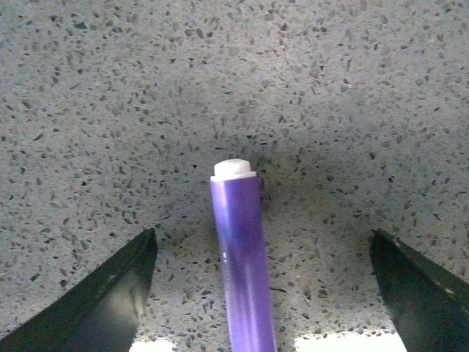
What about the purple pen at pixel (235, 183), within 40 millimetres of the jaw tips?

Yes.

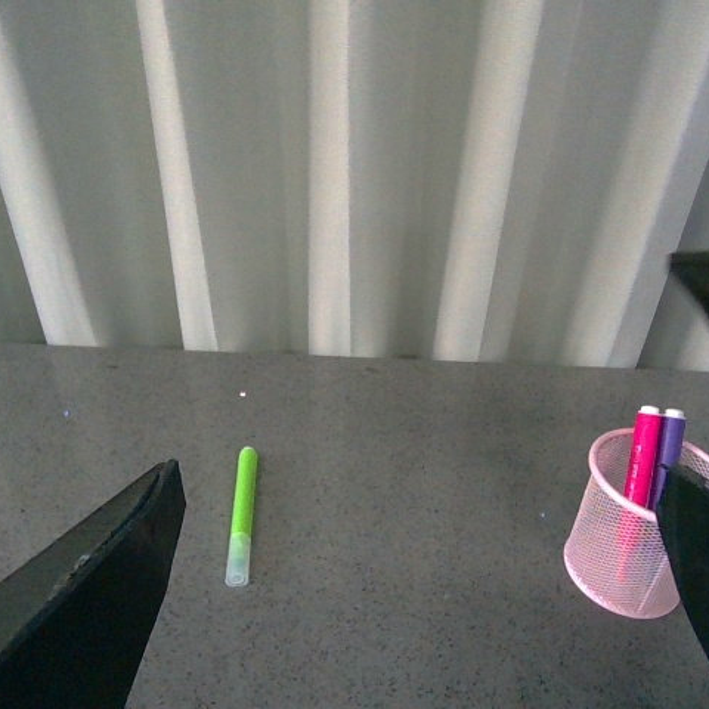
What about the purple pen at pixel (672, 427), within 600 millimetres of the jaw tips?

Yes.

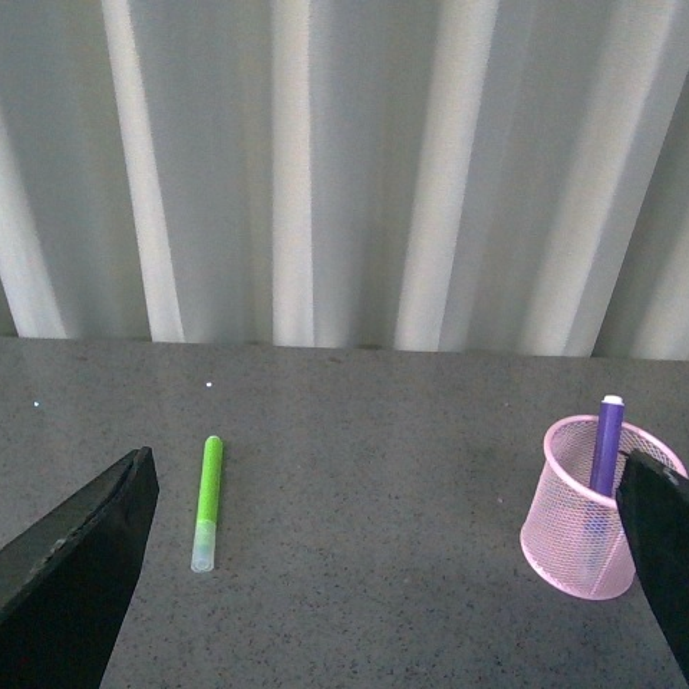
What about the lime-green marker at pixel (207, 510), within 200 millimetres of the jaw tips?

No.

